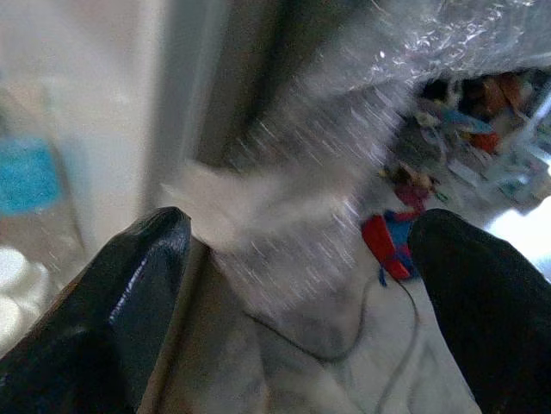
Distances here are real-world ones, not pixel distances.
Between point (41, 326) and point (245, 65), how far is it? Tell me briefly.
Somewhere around 5.5 inches.
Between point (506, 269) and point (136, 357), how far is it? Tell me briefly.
Somewhere around 2.8 inches.
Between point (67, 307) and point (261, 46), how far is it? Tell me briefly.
Somewhere around 5.3 inches.
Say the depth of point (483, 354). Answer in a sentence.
The depth is 2.7 inches.
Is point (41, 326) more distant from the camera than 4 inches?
No.
